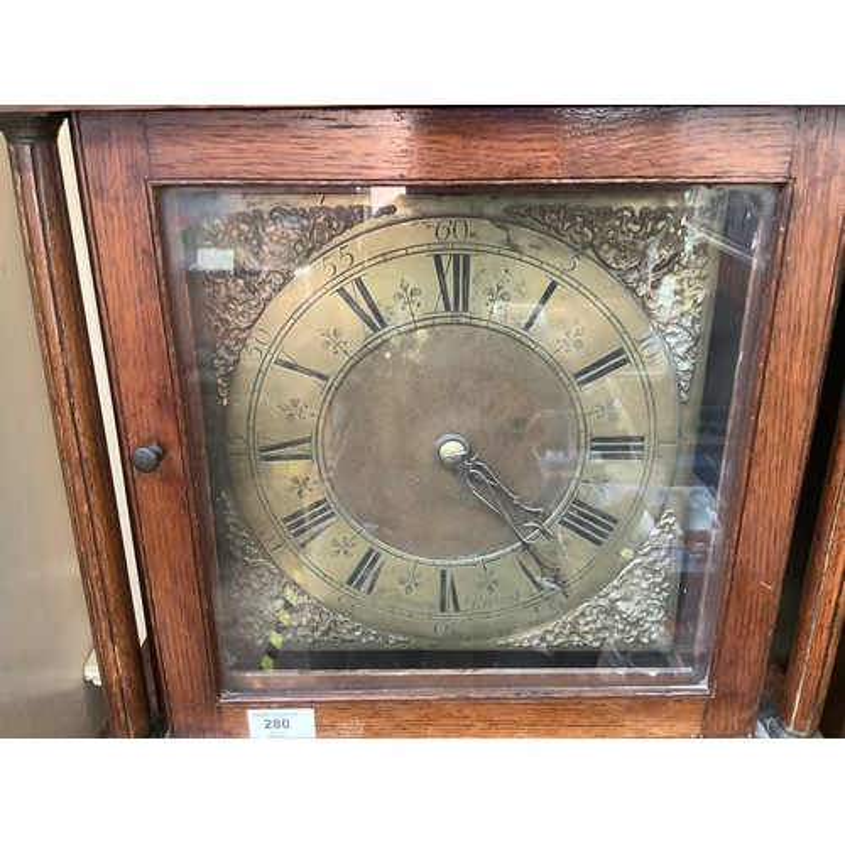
How much is the width of the brass clock dial in centimeters? Answer: Around 24.1 cm.
Set the gripper width for the brass center disc: how wide is it in centimeters? Answer: Around 13.8 cm.
The clock hour hand at (x=499, y=501) length in centimeters? Answer: Around 10.5 cm.
Please report the distance between the lens and the clock hour hand at (x=499, y=501). Answer in centimeters. Answer: Around 71.5 cm.
